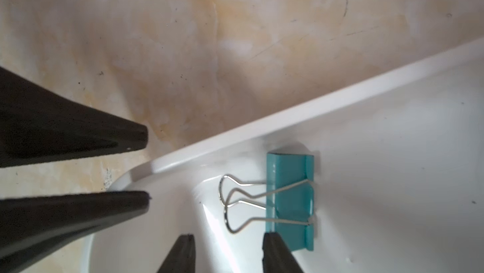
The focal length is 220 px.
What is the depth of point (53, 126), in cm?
8.4
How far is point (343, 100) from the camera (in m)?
0.077
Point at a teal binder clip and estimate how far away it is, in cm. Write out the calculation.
Position in the image: (289, 194)
Endpoints: (220, 201), (313, 202)
Size in the image = sqrt((313 - 220)**2 + (202 - 201)**2) = 93 px
True size ~ 5.9 cm
Depth = focal length * true size / size in the image = 220 * 5.9 / 93 = 14.0 cm
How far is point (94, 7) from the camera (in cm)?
19.6
